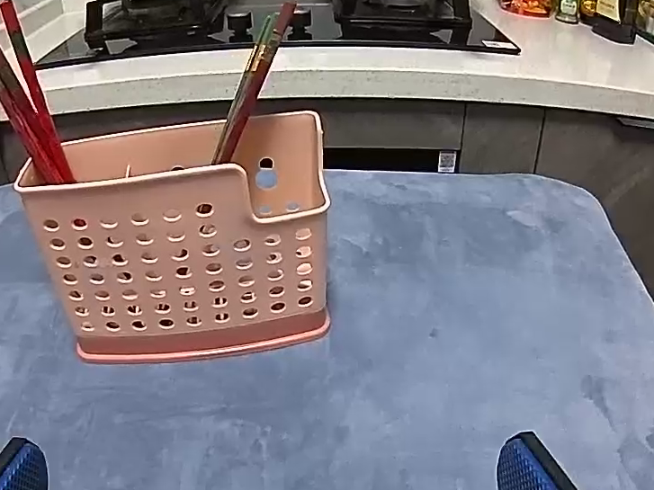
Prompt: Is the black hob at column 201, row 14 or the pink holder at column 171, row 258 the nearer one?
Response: The pink holder, it seems.

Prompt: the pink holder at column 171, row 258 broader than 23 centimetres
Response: No

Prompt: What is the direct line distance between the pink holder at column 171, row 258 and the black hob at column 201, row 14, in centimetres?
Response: approx 73.4 centimetres

